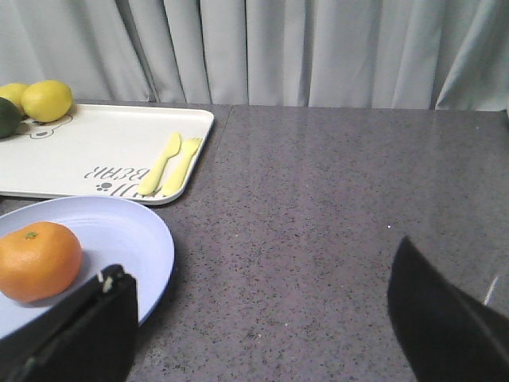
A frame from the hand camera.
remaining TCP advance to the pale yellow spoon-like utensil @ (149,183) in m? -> 0.380
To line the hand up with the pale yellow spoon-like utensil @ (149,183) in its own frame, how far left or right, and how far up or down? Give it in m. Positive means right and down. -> [-0.140, 0.111]
